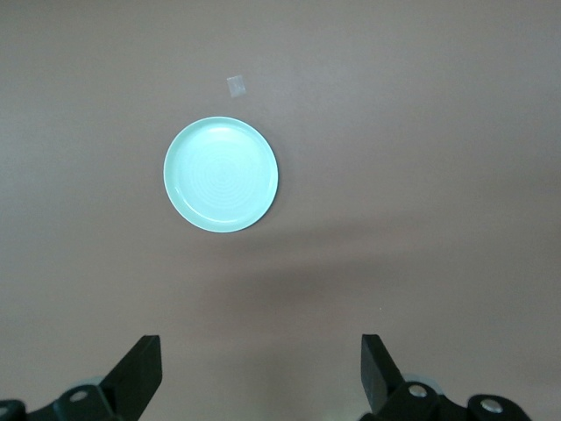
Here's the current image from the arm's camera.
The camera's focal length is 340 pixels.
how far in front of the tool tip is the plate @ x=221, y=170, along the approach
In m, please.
Measured along the approach axis, the fingertips are short of the plate by 0.400 m.

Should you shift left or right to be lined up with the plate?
In this image, the plate sits on the gripper's left.

